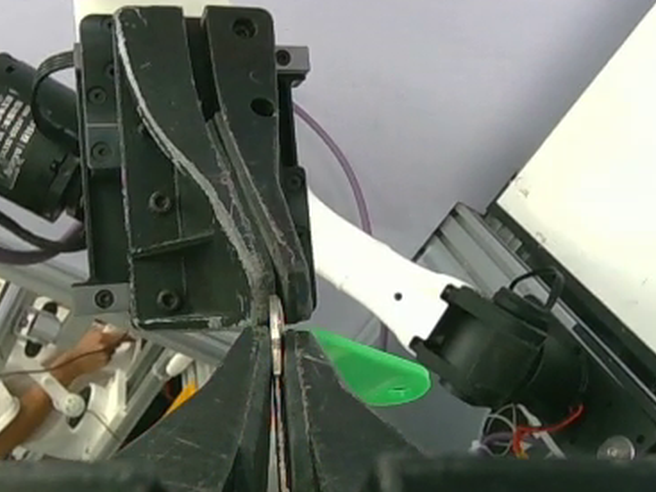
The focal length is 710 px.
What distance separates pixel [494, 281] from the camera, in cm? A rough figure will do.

approximately 73cm

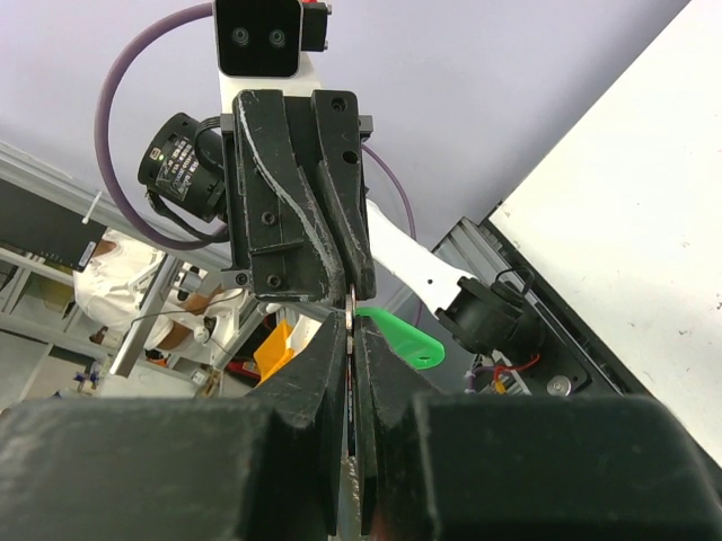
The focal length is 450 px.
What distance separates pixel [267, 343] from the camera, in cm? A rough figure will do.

approximately 107cm

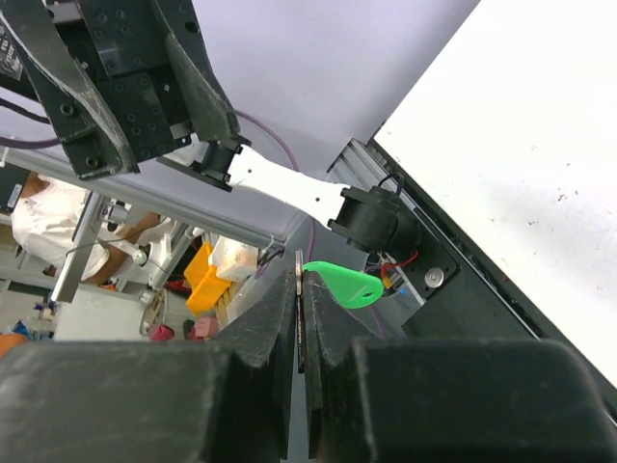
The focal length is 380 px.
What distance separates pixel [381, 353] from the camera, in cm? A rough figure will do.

approximately 3cm

